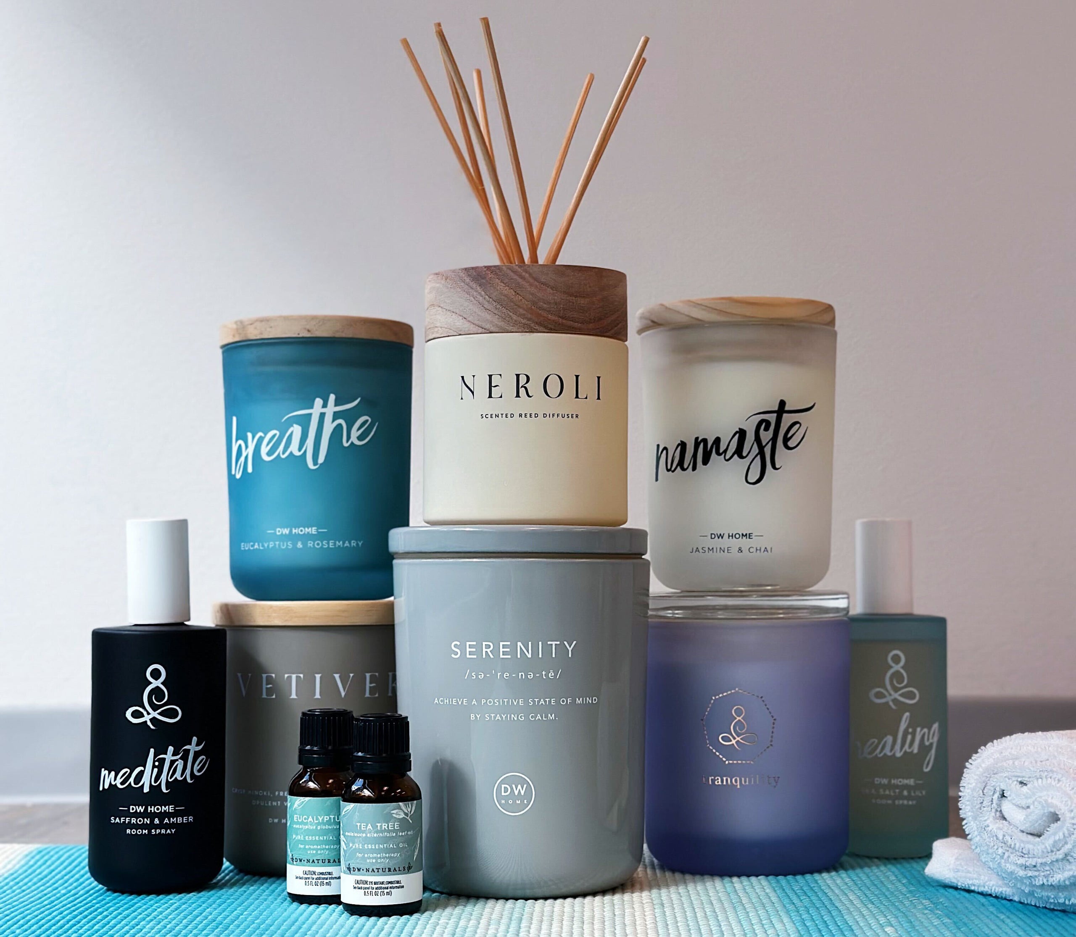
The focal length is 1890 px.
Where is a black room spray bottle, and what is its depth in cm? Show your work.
Position in the image: (156, 727)
Endpoints: (156, 892), (159, 521)
Size in the image = √((159 − 156)² + (892 − 521)²) = 371 px
Actual size ≈ 14.1 cm
Distance = focal length × actual size / size in the image = 1890 × 14.1 / 371 = 71.8 cm
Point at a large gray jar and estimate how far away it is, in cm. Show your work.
Position in the image: (525, 704)
Endpoints: (512, 526), (538, 897)
Size in the image = √((538 − 512)² + (897 − 526)²) = 372 px
Actual size ≈ 14.1 cm
Distance = focal length × actual size / size in the image = 1890 × 14.1 / 372 = 71.6 cm
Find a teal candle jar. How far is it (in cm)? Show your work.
Position in the image: (315, 453)
Endpoints: (311, 599), (322, 317)
Size in the image = √((322 − 311)² + (599 − 317)²) = 282 px
Actual size ≈ 11.4 cm
Distance = focal length × actual size / size in the image = 1890 × 11.4 / 282 = 76.4 cm
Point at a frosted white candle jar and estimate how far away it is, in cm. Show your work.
Position in the image: (739, 441)
Endpoints: (737, 297), (742, 588)
Size in the image = √((742 − 737)² + (588 − 297)²) = 291 px
Actual size ≈ 11.7 cm
Distance = focal length × actual size / size in the image = 1890 × 11.7 / 291 = 76.0 cm
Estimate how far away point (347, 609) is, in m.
0.752
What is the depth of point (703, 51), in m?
0.963
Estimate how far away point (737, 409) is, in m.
0.756
